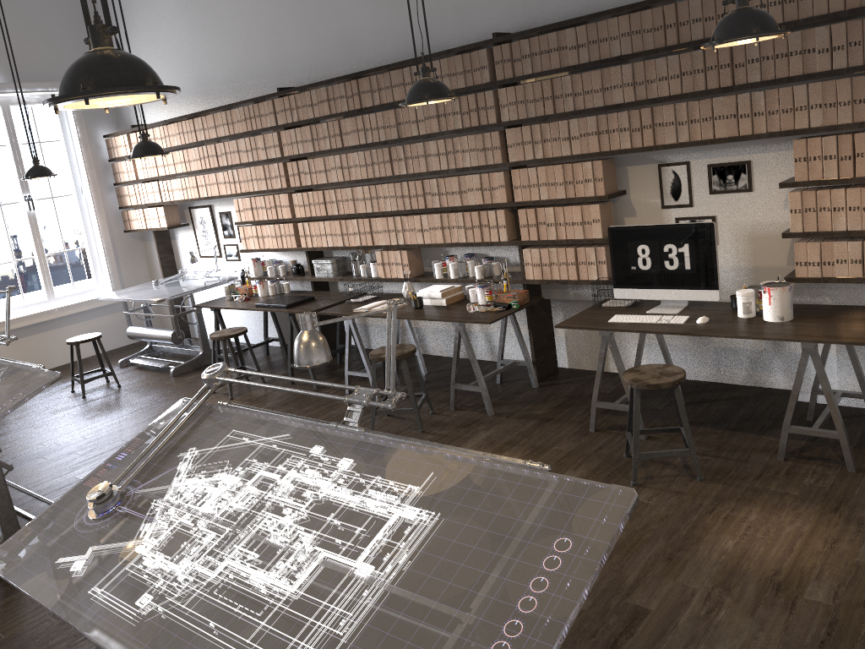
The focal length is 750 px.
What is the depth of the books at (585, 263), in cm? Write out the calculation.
Edge pixels: (587, 246), (590, 280)
True span ≈ 22.5 cm
Span in the image = √((590 - 587)² + (280 - 246)²) = 34 px
Distance = focal length × true span / span in the image = 750 × 22.5 / 34 = 496.3 cm
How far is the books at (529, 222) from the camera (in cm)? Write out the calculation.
Edge pixels: (526, 208), (529, 240)
True span ≈ 22.6 cm
Span in the image = √((529 - 526)² + (240 - 208)²) = 32 px
Distance = focal length × true span / span in the image = 750 × 22.6 / 32 = 529.7 cm
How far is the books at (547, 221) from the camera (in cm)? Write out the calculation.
Edge pixels: (544, 207), (548, 239)
True span ≈ 22.2 cm
Span in the image = √((548 - 544)² + (239 - 207)²) = 32 px
Distance = focal length × true span / span in the image = 750 × 22.2 / 32 = 520.3 cm
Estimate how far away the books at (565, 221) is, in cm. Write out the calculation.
Edge pixels: (562, 206), (566, 239)
True span ≈ 22.5 cm
Span in the image = √((566 - 562)² + (239 - 206)²) = 33 px
Distance = focal length × true span / span in the image = 750 × 22.5 / 33 = 511.4 cm
